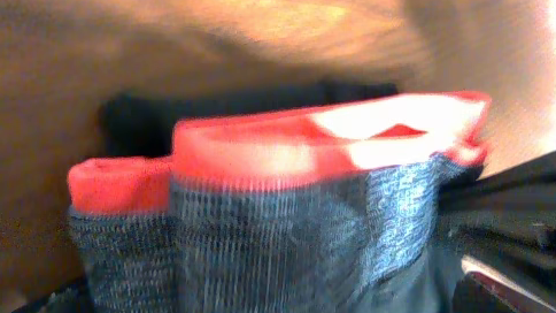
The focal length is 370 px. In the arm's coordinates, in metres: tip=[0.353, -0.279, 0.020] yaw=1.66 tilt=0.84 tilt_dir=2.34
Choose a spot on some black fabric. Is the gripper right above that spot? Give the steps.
Black fabric: pixel (138, 119)
Going straight down, the gripper lands at: (209, 266)
Offset right in the image: about -0.023 m
Offset up in the image: about 0.045 m
Image right, in the arm's axes = (cos(yaw), sin(yaw)) = (cos(1.66), sin(1.66)) = (-0.089, 0.996)
Image up, in the arm's axes = (-sin(yaw), cos(yaw)) = (-0.996, -0.089)
Move = offset right * image right + offset up * image up = -0.023 * (-0.089, 0.996) + 0.045 * (-0.996, -0.089) = (-0.043, -0.027) m
Target = tip + move = (0.353, -0.279) + (-0.043, -0.027) = (0.310, -0.306) m
Length of the move = sqrt((-0.043)^2 + (-0.027)^2) = 0.051 m
Lined up (within 0.02 m)? 0.051 >= 0.02, so no
